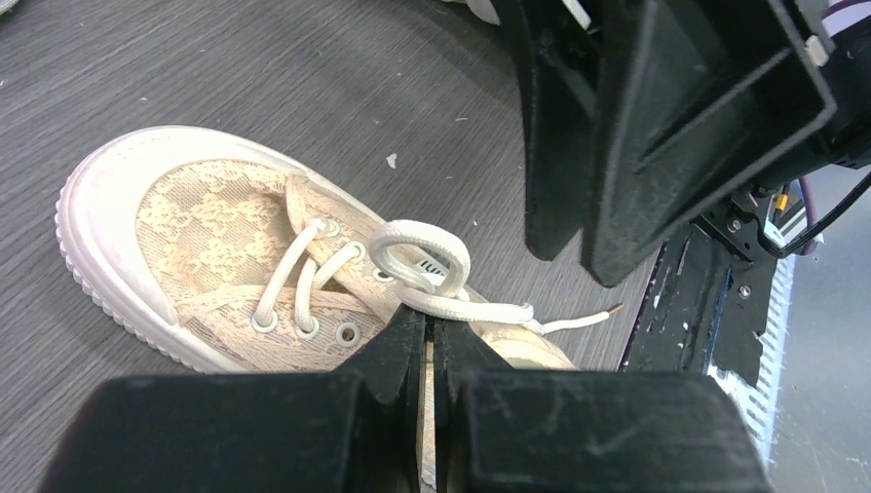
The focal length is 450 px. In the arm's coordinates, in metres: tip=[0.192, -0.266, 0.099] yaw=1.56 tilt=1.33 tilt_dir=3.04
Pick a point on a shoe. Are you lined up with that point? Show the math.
Shoe: at (213, 238)
Spot straight below the gripper: (367, 352)
Gap right in the image ~ -0.074 m
Gap up in the image ~ 0.029 m
Image right, in the arm's axes = (cos(yaw), sin(yaw)) = (cos(1.56), sin(1.56)) = (0.011, 1.000)
Image up, in the arm's axes = (-sin(yaw), cos(yaw)) = (-1.000, 0.011)
Move = gap right * image right + gap up * image up = -0.074 * (0.011, 1.000) + 0.029 * (-1.000, 0.011) = (-0.030, -0.074) m
Goal = tip + move = (0.192, -0.266) + (-0.030, -0.074) = (0.162, -0.340) m
Length of the move = sqrt((-0.030)**2 + (-0.074)**2) = 0.080 m
Lined up (within 0.02 m)? 0.080 >= 0.02, so no
